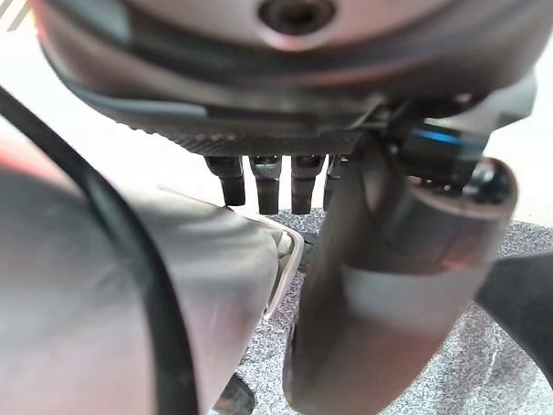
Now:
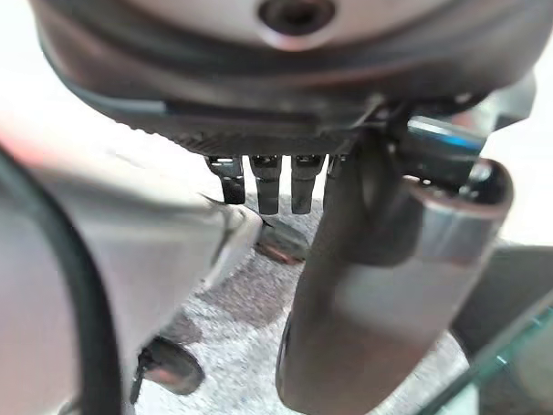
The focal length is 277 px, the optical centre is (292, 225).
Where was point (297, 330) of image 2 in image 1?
on the gripper
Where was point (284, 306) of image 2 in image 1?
hidden
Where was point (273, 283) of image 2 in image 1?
hidden
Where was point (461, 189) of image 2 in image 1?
on the gripper
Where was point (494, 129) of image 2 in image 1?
on the gripper
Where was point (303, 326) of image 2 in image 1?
on the gripper
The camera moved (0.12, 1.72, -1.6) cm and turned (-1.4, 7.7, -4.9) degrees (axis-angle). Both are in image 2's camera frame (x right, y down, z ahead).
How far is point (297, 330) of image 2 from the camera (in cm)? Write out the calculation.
Same point in image 1: it moves with the camera, so can't triangulate
Estimated depth ≈ 9.0 cm
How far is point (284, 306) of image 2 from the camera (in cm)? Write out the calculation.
Same point in image 1: hidden, so can't triangulate
Estimated depth ≈ 53.9 cm
